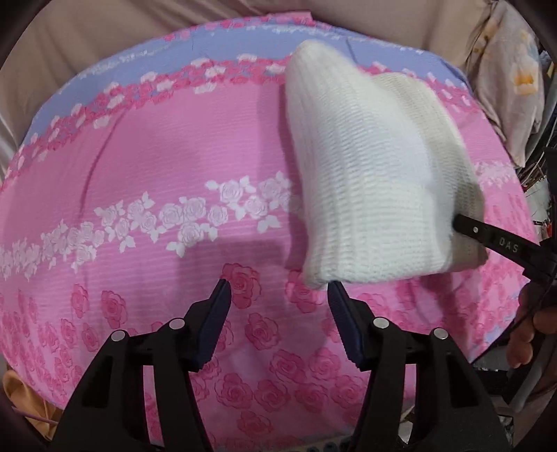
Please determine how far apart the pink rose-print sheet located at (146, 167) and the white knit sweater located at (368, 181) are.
Roughly 0.23 m in a straight line.
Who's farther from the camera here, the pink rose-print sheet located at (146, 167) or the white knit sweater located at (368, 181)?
It's the pink rose-print sheet.
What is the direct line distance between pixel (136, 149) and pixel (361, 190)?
Close to 0.26 m.
